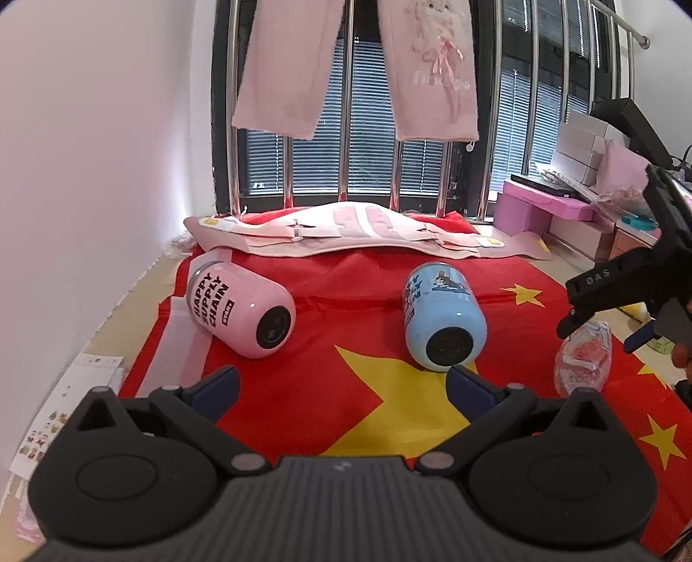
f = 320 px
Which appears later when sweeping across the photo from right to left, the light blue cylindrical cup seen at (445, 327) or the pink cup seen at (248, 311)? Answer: the pink cup
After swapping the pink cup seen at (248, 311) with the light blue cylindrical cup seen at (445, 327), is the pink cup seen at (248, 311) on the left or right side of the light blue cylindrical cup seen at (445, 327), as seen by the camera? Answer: right
